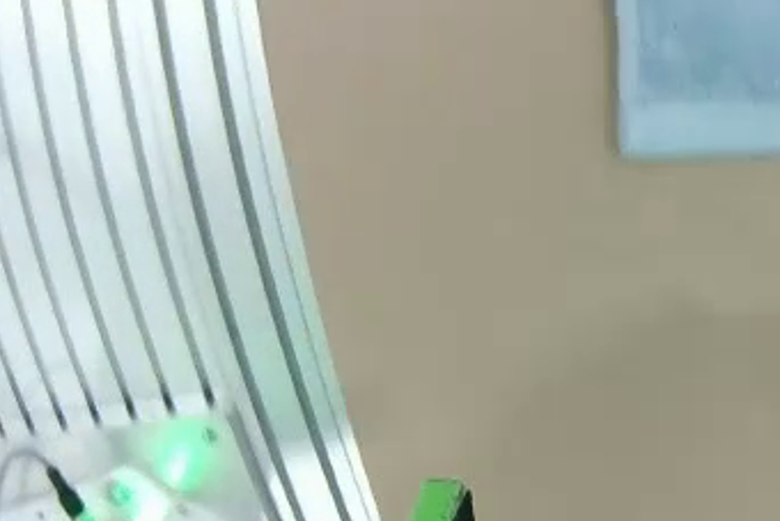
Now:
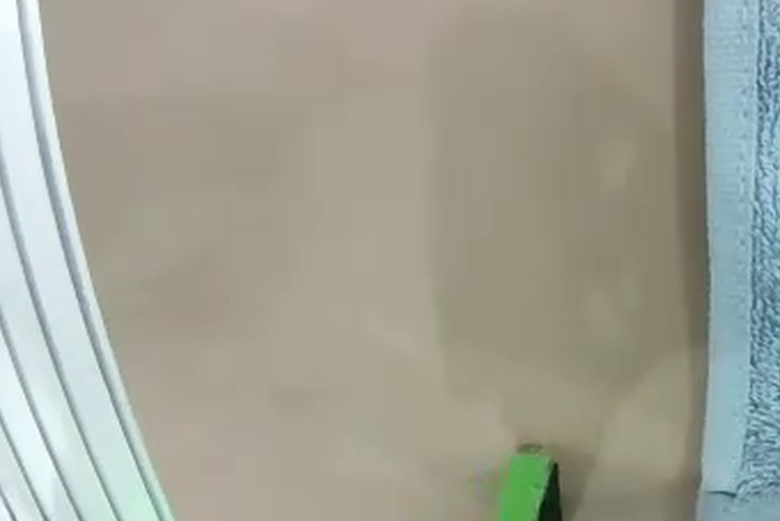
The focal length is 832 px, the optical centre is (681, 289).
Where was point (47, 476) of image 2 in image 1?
[92, 349]
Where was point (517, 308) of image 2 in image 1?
[517, 14]
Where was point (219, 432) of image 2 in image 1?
[338, 116]
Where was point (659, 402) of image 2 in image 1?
[592, 61]
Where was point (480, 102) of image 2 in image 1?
out of view
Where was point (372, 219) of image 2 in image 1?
out of view
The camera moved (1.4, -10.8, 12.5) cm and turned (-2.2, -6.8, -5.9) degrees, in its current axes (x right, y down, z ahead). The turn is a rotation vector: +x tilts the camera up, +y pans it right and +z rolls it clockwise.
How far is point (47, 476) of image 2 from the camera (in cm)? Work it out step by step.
In image 1: (92, 349)
Lens distortion: too large to triangulate
Estimated depth ≈ 32.0 cm
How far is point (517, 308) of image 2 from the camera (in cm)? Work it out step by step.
In image 1: (517, 14)
Lens distortion: too large to triangulate
Estimated depth ≈ 13.7 cm
